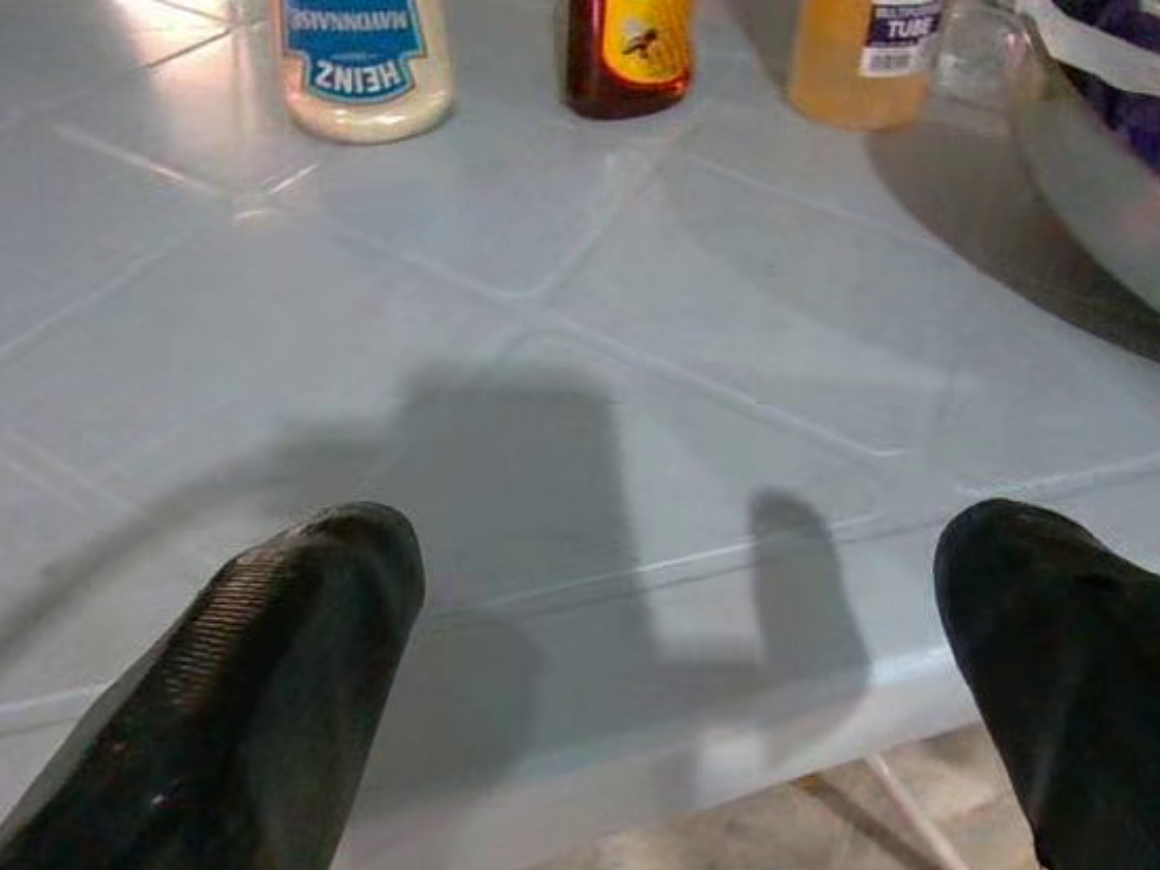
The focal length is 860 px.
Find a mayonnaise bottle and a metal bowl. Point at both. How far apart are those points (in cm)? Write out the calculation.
Mayonnaise bottle: pixel (365, 68), depth ≈ 28.5 cm
Metal bowl: pixel (1142, 230), depth ≈ 20.9 cm
Offset across the image ≈ 22.7 cm
Depth offset = 28.5 − 20.9 = 7.6 cm
Distance = √(offset across the image² + depth offset²) = √(22.7² + 7.6²) = 23.9 cm
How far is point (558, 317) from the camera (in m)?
0.236
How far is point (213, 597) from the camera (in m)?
0.074
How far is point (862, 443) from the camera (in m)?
0.205
